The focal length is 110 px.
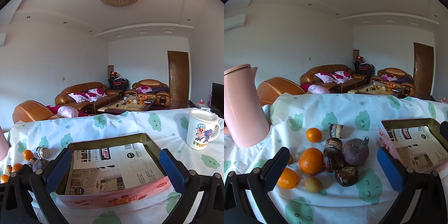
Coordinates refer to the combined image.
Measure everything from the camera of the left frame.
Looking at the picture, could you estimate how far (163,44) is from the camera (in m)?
3.289

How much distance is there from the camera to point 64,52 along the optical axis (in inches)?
97.85

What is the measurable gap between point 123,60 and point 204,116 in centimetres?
460.3

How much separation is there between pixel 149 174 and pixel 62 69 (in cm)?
305.5

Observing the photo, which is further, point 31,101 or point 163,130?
point 31,101

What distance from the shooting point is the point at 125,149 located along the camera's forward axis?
0.861 feet

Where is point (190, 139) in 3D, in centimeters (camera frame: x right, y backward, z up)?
(22.3, -23.3, -7.5)

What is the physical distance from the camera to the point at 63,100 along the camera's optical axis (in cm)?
231.5

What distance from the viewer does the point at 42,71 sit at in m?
2.010

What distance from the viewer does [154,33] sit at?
119.81 inches

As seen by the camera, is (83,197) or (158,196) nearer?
(83,197)

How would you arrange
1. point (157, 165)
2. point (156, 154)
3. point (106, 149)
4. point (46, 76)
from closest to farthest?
point (157, 165), point (156, 154), point (106, 149), point (46, 76)

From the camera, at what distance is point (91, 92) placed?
297.8 centimetres

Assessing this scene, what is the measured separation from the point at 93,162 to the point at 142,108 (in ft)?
4.989

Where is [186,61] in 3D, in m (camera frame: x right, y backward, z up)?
(2.928, -3.123, 2.099)

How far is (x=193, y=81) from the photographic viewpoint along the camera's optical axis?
3.079m

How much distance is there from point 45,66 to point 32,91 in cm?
71.2
